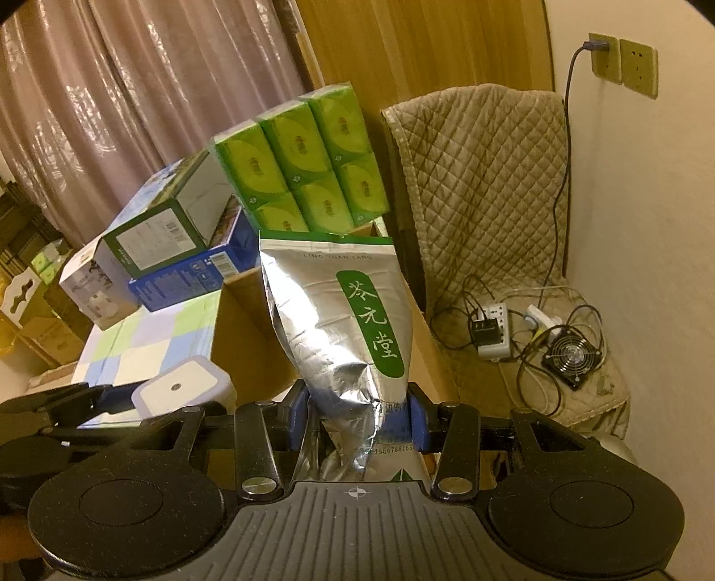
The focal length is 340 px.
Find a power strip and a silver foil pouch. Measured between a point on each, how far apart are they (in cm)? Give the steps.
Power strip: at (494, 351), depth ~ 69.1 cm
Silver foil pouch: at (340, 322), depth ~ 12.8 cm
Difference across the image ~ 32.5 cm
Depth difference = 69.1 - 12.8 = 56.3 cm
Distance = sqrt(difference across the image**2 + depth difference**2) = sqrt(32.5**2 + 56.3**2) = 65.0 cm
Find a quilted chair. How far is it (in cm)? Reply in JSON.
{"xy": [483, 192], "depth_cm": 64.6}
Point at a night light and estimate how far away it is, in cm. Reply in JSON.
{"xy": [181, 387], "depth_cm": 18.7}
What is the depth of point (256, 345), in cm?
44.3
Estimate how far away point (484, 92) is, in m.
0.515
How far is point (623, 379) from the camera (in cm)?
56.3
